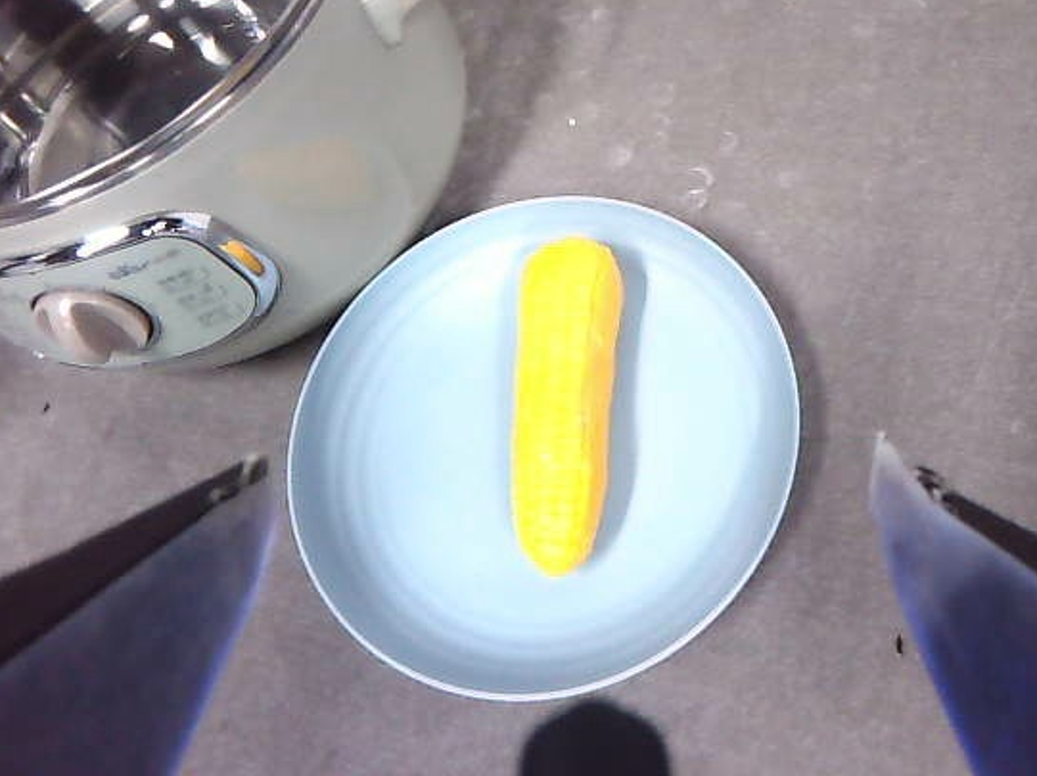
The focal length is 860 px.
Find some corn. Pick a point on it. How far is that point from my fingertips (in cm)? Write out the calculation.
Where the fingertips would meet: pixel (580, 480), depth ≈ 13.4 cm
Corn: pixel (566, 403), depth ≈ 31.1 cm
Ahead = object depth − fingertip depth = 31.1 − 13.4 = 17.7 cm
Right of the fingertips ≈ -0.5 cm
Down from the fingertips ≈ 0.7 cm
Distance = √(ahead² + right² + down²) = √(17.7² + (-0.5)² + 0.7²) = 17.7 cm
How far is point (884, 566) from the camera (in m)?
0.299
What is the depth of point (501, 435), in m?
0.350
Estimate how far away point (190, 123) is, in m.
0.288
